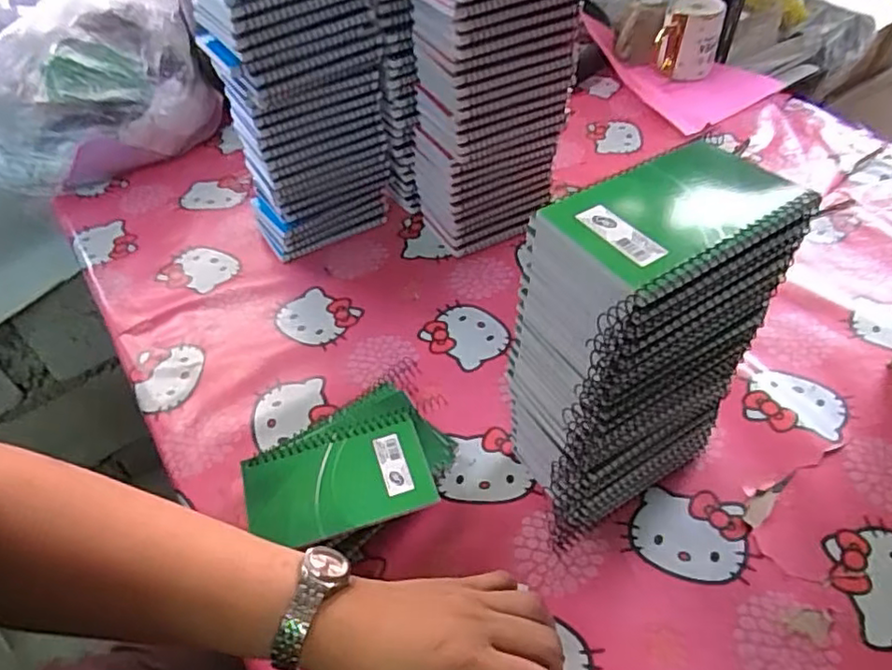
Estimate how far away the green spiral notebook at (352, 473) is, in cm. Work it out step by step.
Edge pixels: (245, 511), (424, 454)
True span ≈ 13.8 cm
Span in pixels = √((424 - 245)² + (511 - 454)²) = 188 px
Focal length ≈ 620 px
Distance from the camera = focal length · true span / span in pixels = 620 · 13.8 / 188 = 45.5 cm
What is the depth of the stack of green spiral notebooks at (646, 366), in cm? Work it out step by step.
Edge pixels: (742, 156), (557, 543)
True span ≈ 28.7 cm
Span in pixels = √((742 - 557)² + (543 - 156)²) = 429 px
Distance from the camera = focal length · true span / span in pixels = 620 · 28.7 / 429 = 41.5 cm
